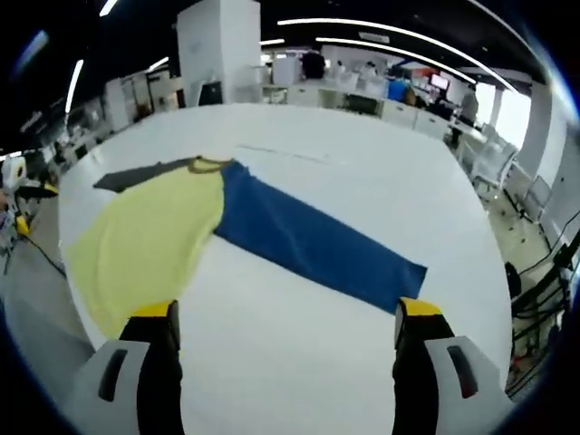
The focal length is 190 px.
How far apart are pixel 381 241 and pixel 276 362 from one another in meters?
0.216

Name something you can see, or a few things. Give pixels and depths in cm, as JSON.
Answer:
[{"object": "bench", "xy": [362, 181], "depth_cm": 37.7}]

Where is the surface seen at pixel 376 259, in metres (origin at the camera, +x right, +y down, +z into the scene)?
(0.122, 0.057, 0.239)

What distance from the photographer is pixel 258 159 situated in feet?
1.484

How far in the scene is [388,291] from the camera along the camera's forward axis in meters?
0.203

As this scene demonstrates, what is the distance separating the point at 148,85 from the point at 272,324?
6.610 metres

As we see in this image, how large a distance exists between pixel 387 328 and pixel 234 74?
3.217 meters

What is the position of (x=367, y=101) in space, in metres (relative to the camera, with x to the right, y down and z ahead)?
(1.312, -1.895, 2.517)

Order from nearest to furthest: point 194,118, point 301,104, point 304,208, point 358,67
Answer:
point 304,208
point 194,118
point 301,104
point 358,67

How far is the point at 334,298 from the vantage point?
8.05 inches

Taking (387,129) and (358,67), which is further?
(358,67)

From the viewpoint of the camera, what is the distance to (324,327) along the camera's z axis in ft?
0.588

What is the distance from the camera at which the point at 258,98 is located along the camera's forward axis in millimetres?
2837

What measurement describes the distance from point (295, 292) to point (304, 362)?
0.277 ft

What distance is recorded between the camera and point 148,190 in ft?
1.235

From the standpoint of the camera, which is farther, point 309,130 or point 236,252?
point 309,130

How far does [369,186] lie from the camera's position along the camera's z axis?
366 mm

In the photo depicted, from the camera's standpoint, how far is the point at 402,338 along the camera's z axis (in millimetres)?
66
